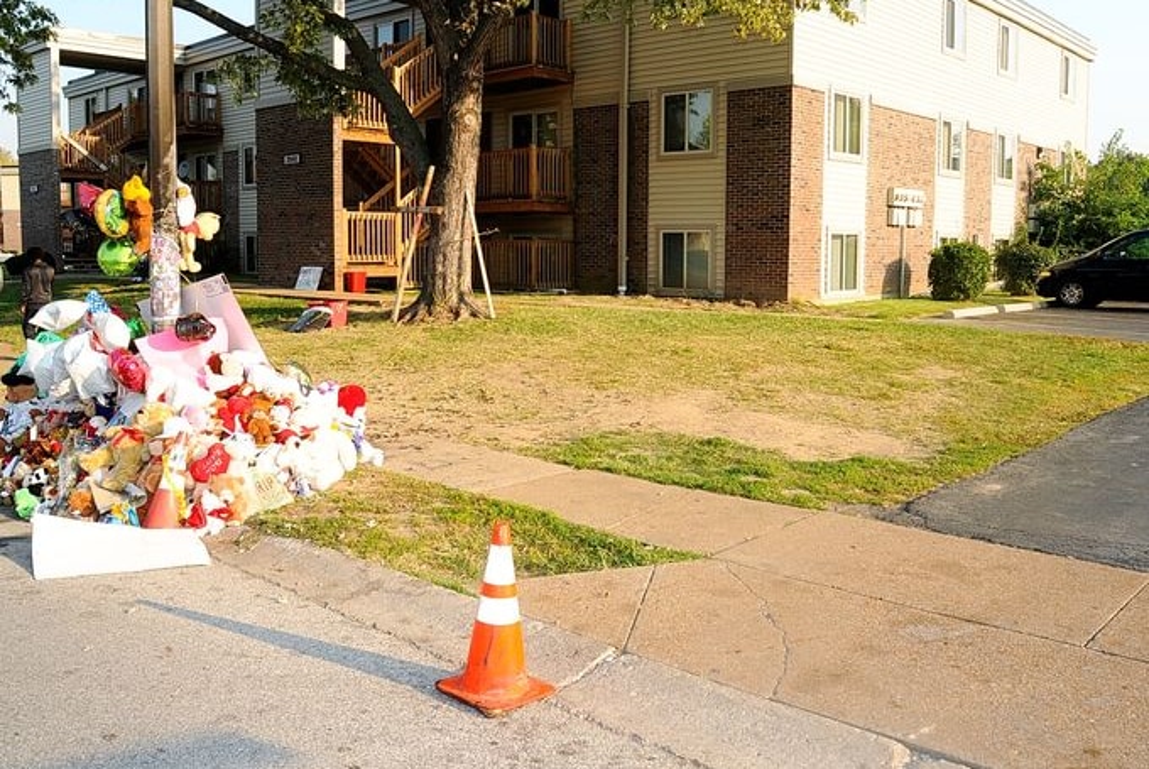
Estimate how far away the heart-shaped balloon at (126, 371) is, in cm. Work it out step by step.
Edge pixels: (128, 349), (128, 390)
Actual size: about 26.1 cm
Apparent size = 390 - 349 = 41 px
Focal length: about 1130 px
Depth = focal length * actual size / apparent size = 1130 * 26.1 / 41 = 719.3 cm
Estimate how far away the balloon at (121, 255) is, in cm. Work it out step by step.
Edge pixels: (96, 259), (140, 259)
Actual size: about 31.8 cm
Apparent size = 140 - 96 = 44 px
Depth = focal length * actual size / apparent size = 1130 * 31.8 / 44 = 816.7 cm
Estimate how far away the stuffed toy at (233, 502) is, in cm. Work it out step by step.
Edge pixels: (231, 473), (231, 524)
Actual size: about 30.7 cm
Apparent size = 524 - 473 = 51 px
Depth = focal length * actual size / apparent size = 1130 * 30.7 / 51 = 680.2 cm
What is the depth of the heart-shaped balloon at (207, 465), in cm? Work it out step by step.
Edge pixels: (194, 481), (227, 451)
Actual size: about 27.1 cm
Apparent size = sqrt((227 - 194)^2 + (481 - 451)^2) = 45 px
Depth = focal length * actual size / apparent size = 1130 * 27.1 / 45 = 680.5 cm
